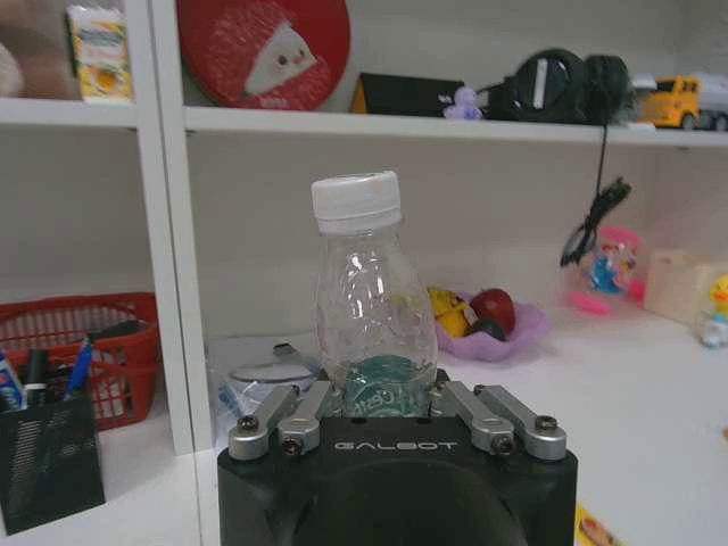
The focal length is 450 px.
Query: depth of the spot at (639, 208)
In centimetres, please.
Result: 98.2
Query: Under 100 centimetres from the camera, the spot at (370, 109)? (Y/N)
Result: Y
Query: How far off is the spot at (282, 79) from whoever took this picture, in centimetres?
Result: 56.3
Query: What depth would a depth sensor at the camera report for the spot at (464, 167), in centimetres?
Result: 78.8
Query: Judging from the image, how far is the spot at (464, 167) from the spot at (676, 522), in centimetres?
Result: 57.9
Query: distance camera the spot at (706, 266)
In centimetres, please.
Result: 80.0
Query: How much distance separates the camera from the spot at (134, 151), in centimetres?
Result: 59.1
